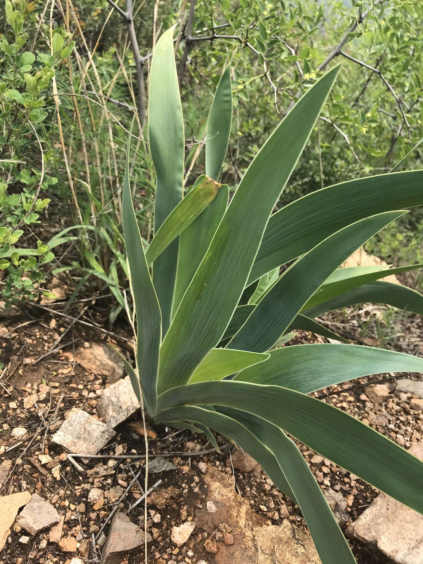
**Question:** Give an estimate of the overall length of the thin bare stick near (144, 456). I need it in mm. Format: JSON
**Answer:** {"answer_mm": 222}

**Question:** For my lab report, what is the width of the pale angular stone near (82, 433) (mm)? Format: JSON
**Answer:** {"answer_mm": 87}

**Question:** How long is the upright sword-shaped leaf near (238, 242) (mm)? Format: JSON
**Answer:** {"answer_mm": 405}

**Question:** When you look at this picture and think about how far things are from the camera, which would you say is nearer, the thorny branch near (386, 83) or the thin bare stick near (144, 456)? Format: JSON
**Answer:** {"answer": "thin bare stick"}

